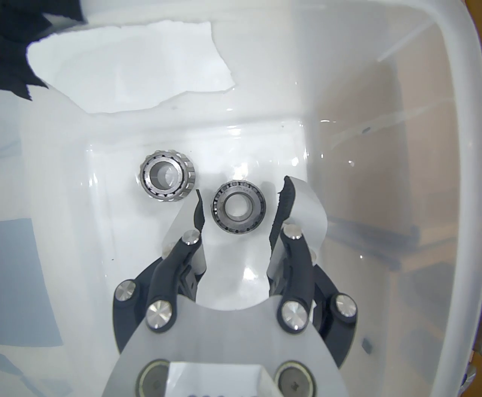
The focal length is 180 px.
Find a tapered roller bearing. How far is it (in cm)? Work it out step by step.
Position in the image: (237, 206)
Edges: (213, 199), (265, 215)
Size in pixels = √((265 − 213)² + (215 − 199)²) = 54 px
True size ≈ 3.8 cm
Depth = focal length × true size / size in pixels = 180 × 3.8 / 54 = 12.7 cm
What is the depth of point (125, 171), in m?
0.135
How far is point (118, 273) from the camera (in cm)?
13.9
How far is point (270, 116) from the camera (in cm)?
13.4
